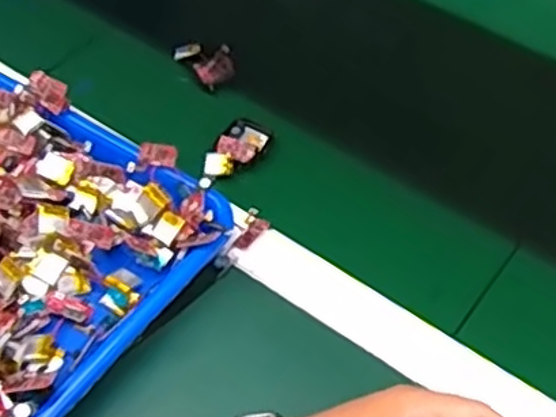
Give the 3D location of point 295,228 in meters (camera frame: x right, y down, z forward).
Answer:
(0.013, 0.015, 0.566)

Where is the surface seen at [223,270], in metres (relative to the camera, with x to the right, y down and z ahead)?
(-0.037, 0.043, 0.538)

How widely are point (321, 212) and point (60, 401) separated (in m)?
0.226

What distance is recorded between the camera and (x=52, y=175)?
0.565m

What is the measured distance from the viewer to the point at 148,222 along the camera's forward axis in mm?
541

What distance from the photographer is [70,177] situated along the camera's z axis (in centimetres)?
57.0

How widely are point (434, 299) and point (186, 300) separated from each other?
6.62 inches

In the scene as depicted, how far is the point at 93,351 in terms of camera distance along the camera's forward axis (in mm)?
472

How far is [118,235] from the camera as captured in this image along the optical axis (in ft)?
1.737

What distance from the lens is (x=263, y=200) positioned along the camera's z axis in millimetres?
577

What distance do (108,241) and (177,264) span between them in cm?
5.0

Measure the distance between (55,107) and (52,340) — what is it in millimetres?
186

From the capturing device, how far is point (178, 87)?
2.233ft

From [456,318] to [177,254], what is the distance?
19.1 cm

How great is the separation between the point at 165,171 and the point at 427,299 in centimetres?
20.2

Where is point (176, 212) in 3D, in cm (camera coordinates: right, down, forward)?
(-6.8, 0.3, 53.5)

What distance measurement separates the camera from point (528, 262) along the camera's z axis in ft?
1.787

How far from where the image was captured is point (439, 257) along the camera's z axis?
0.554 metres
